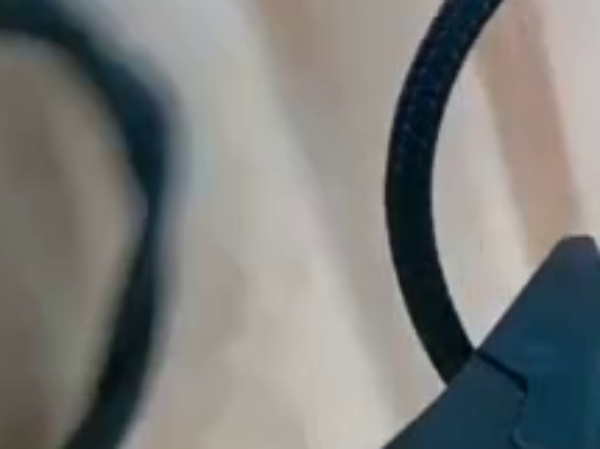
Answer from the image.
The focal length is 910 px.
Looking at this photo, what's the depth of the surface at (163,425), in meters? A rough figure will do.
0.21 m
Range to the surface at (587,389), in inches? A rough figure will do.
3 in
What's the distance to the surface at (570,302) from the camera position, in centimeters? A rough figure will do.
8 cm
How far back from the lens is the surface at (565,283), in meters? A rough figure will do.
0.09 m
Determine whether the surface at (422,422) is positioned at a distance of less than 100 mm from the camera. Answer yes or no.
yes
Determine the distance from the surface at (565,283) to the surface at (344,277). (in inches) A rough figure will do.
5 in
